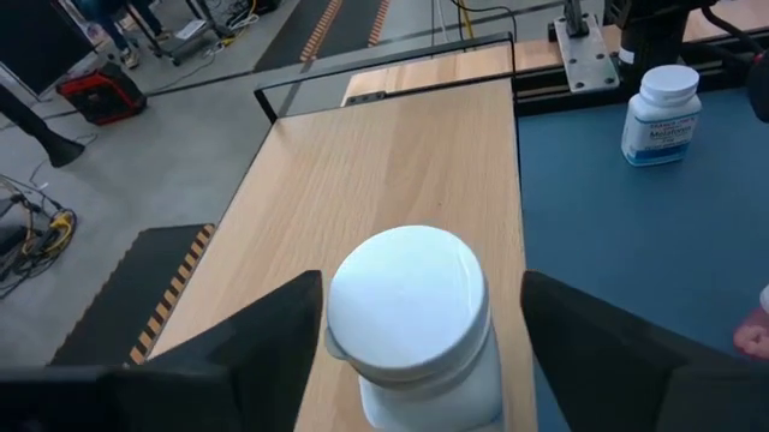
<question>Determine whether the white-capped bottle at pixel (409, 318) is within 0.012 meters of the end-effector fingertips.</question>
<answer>no</answer>
